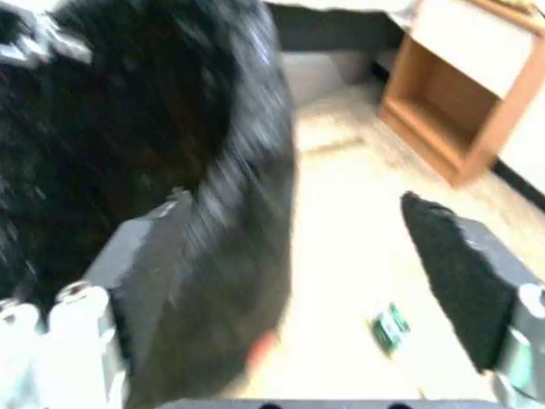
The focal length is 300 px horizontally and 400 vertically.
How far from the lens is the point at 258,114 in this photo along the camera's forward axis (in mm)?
201

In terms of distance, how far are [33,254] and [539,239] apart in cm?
136.8

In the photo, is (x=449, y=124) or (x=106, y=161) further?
(x=449, y=124)

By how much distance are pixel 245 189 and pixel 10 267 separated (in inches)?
8.99

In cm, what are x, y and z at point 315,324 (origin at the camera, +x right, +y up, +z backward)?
(8.9, -18.8, -61.9)

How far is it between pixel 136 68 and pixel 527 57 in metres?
1.095

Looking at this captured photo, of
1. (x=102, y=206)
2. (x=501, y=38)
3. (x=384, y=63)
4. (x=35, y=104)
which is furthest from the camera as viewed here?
(x=384, y=63)

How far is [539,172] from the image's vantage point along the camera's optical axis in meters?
1.134

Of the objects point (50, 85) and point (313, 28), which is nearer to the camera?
point (50, 85)

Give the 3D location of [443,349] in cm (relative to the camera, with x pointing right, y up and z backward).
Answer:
(38.1, -24.3, -65.5)

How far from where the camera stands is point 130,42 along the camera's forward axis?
0.299m

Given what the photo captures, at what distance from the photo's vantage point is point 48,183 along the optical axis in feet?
0.968

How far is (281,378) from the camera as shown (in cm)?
53.5

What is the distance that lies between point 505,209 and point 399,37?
26.20 inches

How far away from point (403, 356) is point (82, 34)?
0.669 metres

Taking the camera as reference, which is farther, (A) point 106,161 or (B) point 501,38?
(B) point 501,38

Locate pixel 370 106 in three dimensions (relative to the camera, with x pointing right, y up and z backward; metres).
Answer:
(0.452, 0.339, -1.362)

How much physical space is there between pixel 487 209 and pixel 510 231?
0.282 feet

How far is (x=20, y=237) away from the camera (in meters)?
0.272

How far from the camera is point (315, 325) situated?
61.7 cm

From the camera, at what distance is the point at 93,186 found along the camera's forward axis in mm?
324

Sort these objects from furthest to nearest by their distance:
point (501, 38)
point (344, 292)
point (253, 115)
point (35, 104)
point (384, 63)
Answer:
point (384, 63) → point (501, 38) → point (344, 292) → point (35, 104) → point (253, 115)

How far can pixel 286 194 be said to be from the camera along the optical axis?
224mm
